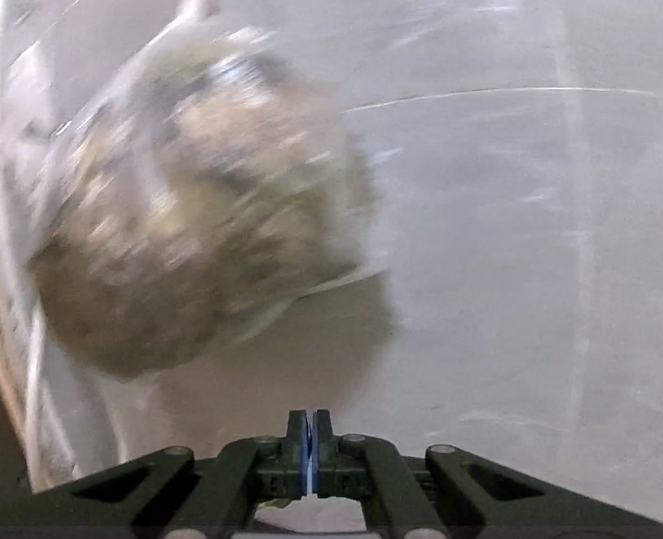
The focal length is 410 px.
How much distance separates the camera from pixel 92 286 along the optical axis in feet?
0.719

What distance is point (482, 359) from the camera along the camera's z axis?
0.943ft

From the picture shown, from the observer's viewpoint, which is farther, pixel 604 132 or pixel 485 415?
pixel 485 415

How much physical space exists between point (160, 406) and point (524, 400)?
16.43 inches

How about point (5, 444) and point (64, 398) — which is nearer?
point (64, 398)

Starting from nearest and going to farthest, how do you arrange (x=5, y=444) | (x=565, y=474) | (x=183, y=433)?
(x=565, y=474) → (x=183, y=433) → (x=5, y=444)

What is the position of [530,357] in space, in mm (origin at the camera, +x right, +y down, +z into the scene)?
(146, 60, 271)

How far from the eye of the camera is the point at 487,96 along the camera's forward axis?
249mm

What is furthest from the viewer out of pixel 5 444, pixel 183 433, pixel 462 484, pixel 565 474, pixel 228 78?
pixel 5 444

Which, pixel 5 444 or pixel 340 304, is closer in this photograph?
pixel 340 304

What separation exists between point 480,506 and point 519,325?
0.776 feet

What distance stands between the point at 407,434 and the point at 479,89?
0.275m

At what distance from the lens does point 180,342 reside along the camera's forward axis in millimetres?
241

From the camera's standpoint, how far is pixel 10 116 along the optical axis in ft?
1.296

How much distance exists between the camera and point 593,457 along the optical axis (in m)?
0.257

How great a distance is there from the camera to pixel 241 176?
198 mm

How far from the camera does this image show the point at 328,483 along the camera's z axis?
0.087 meters

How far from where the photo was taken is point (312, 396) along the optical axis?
0.362m

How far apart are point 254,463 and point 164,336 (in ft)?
0.568

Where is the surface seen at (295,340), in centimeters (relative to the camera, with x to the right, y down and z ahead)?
(-3.1, 6.2, 35.6)

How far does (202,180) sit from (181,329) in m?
0.090

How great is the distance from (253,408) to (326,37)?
13.71 inches

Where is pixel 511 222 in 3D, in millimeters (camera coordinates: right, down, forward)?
(121, -34, 261)
